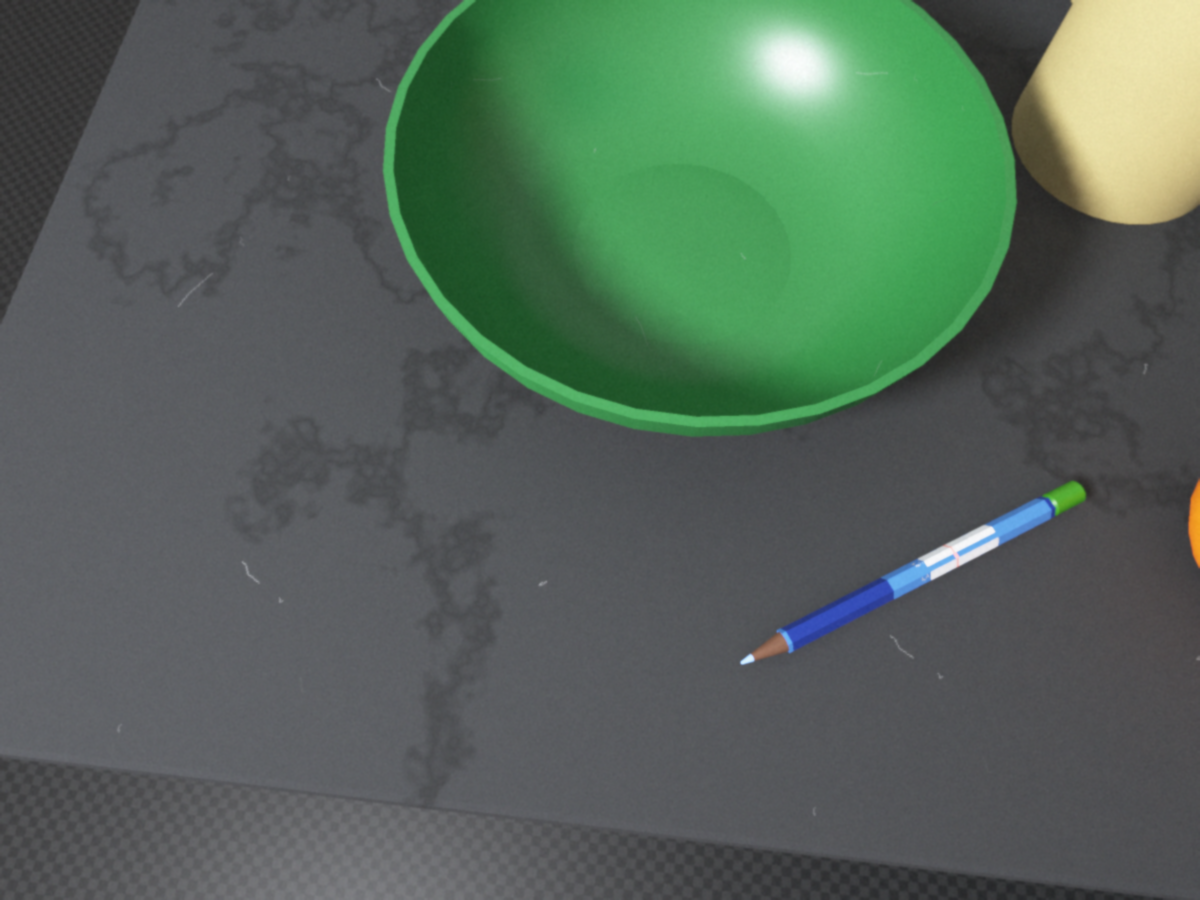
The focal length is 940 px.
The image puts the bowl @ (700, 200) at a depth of 14 inches.
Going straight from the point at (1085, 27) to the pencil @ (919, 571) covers 8 inches.
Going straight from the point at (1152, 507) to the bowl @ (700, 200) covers 7 inches.
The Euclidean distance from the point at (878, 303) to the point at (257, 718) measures 9 inches.
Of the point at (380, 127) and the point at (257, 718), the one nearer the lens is the point at (257, 718).
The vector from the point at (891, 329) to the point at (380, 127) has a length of 8 inches.
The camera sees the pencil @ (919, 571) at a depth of 11 inches.
